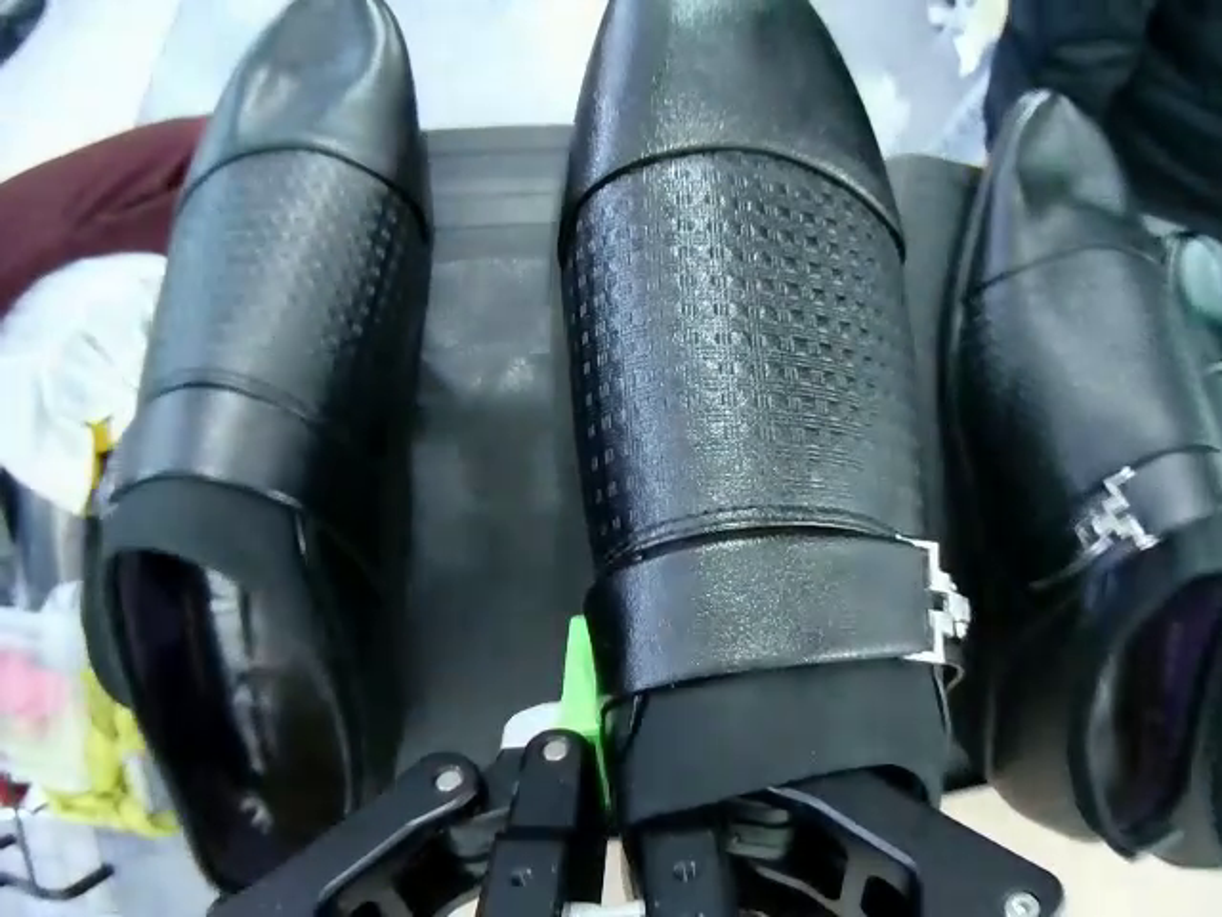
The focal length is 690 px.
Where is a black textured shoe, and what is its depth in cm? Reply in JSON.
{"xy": [745, 409], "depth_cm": 10.9}
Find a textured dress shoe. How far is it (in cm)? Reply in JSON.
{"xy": [252, 482], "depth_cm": 13.0}
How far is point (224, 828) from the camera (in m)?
0.148
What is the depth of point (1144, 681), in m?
0.178
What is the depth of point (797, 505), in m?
0.104
